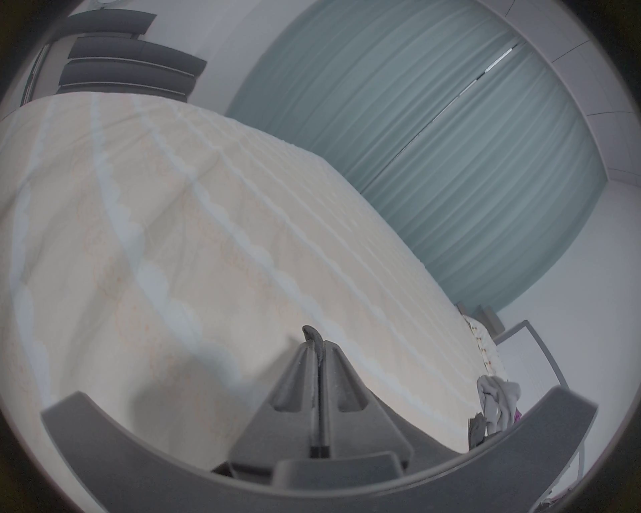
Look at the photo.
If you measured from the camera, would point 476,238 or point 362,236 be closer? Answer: point 362,236
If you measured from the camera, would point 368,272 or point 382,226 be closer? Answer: point 368,272
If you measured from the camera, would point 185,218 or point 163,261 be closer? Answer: point 163,261
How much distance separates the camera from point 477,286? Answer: approximately 116.8 cm
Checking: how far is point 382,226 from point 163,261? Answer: approximately 73.3 cm
